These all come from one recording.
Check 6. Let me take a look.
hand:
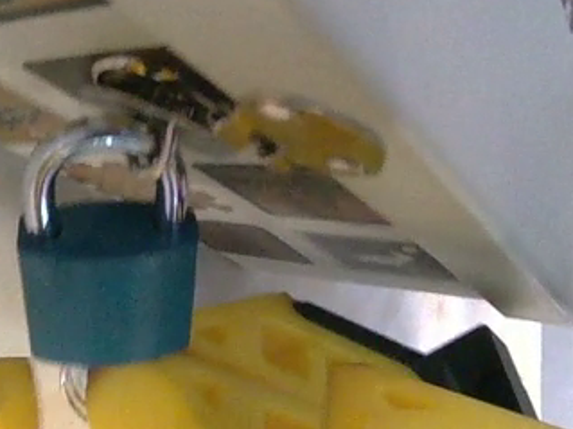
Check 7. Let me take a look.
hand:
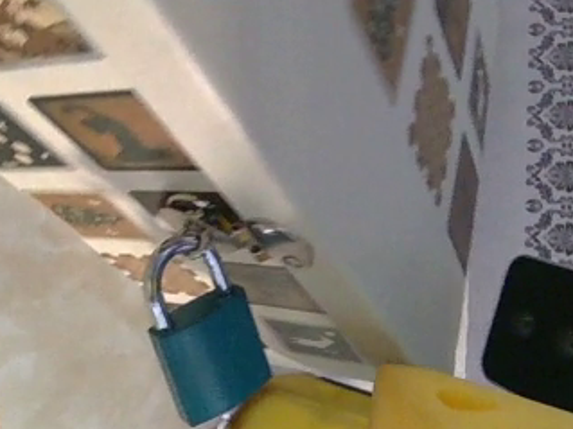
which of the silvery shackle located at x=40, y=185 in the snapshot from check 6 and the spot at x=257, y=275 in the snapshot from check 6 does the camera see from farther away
The spot at x=257, y=275 in the snapshot from check 6

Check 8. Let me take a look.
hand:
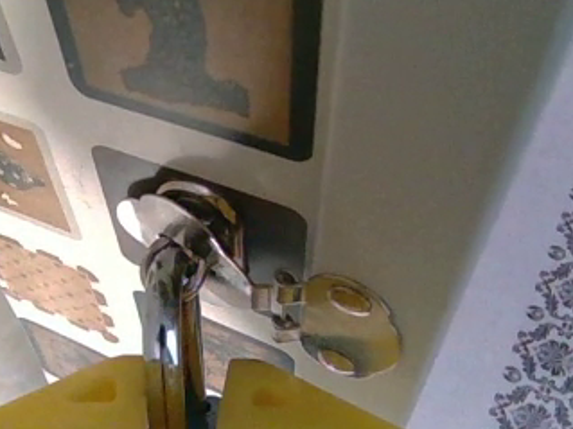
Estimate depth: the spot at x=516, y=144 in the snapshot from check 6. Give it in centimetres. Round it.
Approximately 10 cm

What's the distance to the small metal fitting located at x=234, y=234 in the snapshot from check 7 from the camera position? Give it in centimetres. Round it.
Approximately 16 cm

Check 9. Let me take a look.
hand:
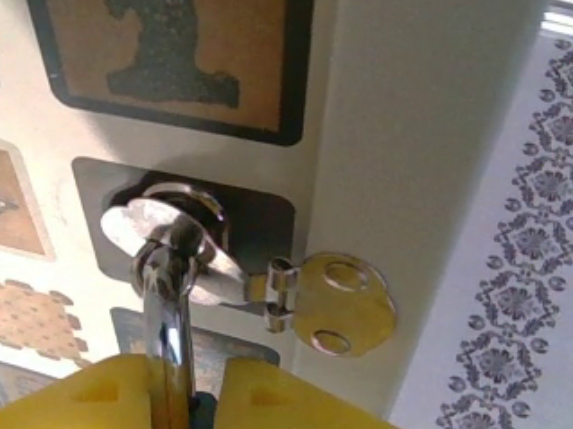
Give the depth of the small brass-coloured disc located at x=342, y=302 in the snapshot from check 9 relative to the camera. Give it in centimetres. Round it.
Approximately 9 cm

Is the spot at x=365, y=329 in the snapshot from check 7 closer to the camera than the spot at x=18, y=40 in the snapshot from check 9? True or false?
False

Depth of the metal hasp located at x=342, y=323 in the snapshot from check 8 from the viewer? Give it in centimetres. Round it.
Approximately 9 cm

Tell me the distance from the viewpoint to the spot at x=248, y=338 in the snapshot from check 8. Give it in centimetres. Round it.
Approximately 11 cm

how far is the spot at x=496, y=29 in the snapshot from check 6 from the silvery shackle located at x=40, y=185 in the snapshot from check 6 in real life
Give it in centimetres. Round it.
Approximately 6 cm

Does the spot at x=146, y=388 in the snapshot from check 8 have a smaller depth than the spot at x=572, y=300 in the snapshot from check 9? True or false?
True

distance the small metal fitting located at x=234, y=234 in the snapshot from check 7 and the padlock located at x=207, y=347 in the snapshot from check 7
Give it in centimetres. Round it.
Approximately 3 cm

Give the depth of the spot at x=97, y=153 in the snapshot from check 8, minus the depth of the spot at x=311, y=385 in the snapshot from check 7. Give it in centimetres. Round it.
-11 cm

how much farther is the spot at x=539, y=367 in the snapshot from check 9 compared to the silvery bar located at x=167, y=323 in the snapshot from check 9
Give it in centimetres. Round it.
Approximately 60 cm

